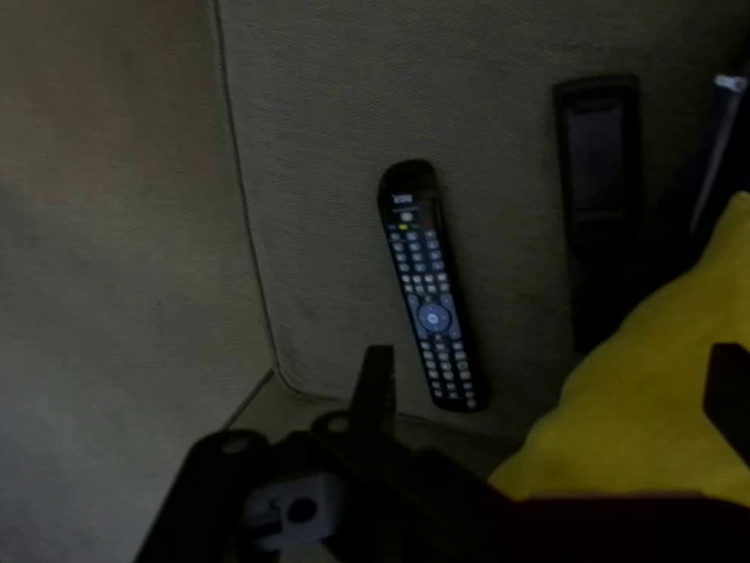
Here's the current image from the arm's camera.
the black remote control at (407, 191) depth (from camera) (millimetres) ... 417
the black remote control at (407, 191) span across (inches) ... 1.8
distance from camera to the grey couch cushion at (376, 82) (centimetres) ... 41.5
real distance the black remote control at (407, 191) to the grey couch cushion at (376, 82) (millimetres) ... 81
